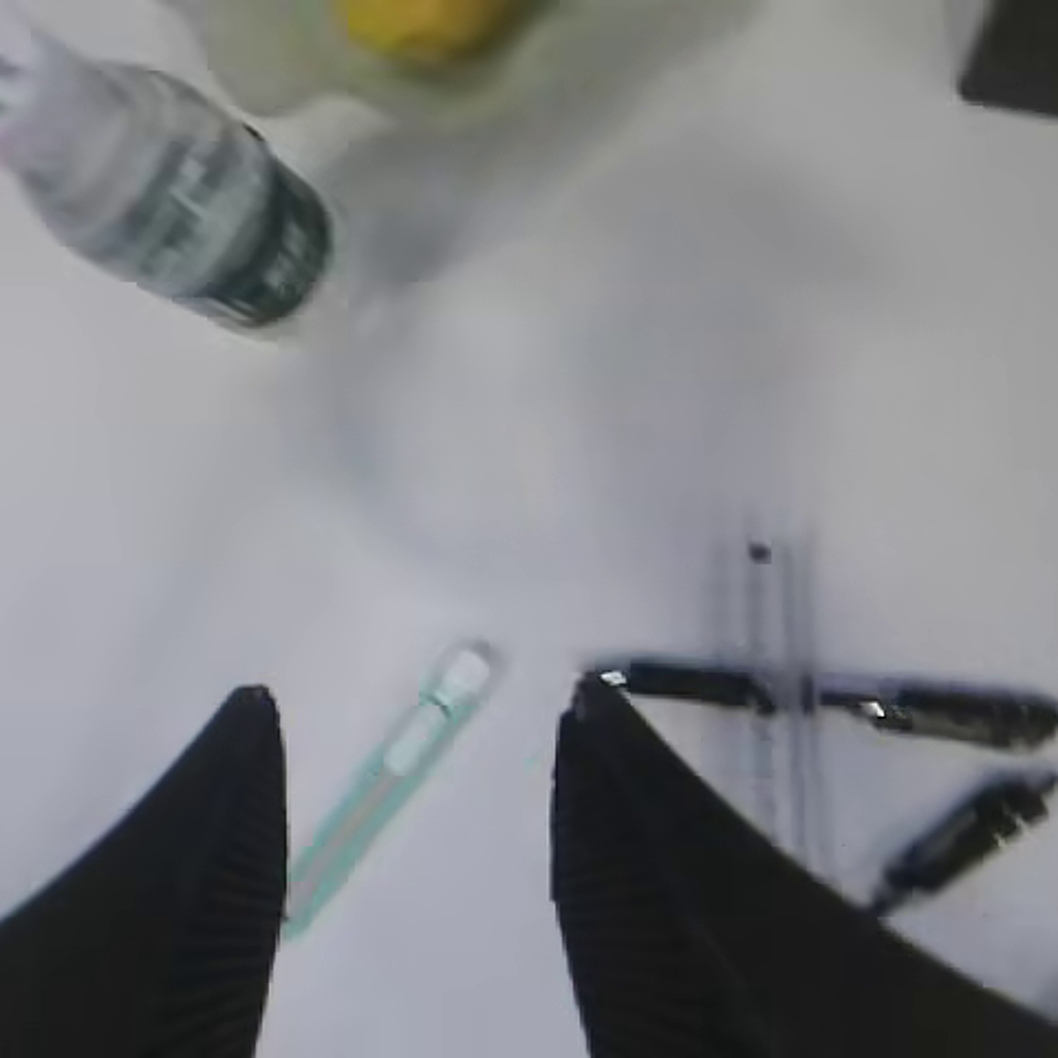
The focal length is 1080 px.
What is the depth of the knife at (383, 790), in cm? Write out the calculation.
Physical span ≈ 2.1 cm
Opposite edges: (355, 770), (404, 805)
Span in the image = √((404 - 355)² + (805 - 770)²) = 60 px
Depth = focal length × physical span / span in the image = 1080 × 2.1 / 60 = 37.8 cm
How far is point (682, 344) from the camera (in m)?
0.37
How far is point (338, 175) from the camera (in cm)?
41.5
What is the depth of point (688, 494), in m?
0.36
